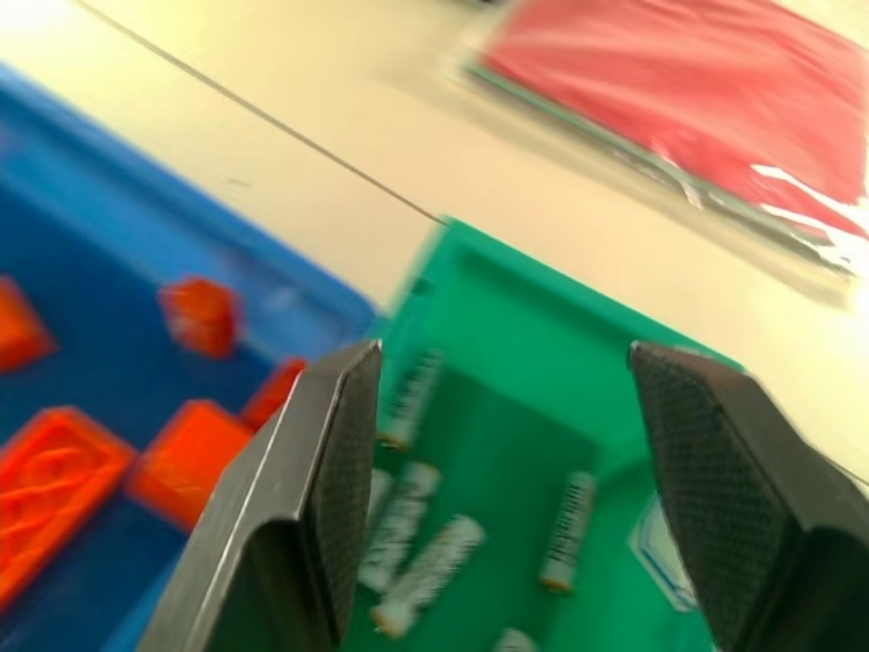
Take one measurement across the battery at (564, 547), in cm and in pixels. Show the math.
True size: about 4.7 cm
Edges: (554, 589), (583, 473)
Size in the image = sqrt((583 - 554)^2 + (589 - 473)^2) = 120 px
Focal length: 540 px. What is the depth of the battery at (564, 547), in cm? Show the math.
Depth = focal length * true size / size in the image = 540 * 4.7 / 120 = 21.1 cm
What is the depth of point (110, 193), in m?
0.231
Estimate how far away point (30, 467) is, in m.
0.172
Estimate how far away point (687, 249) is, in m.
0.320
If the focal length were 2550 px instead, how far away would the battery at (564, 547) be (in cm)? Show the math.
Depth = focal length * true size / size in the image = 2550 * 4.7 / 120 = 99.9 cm
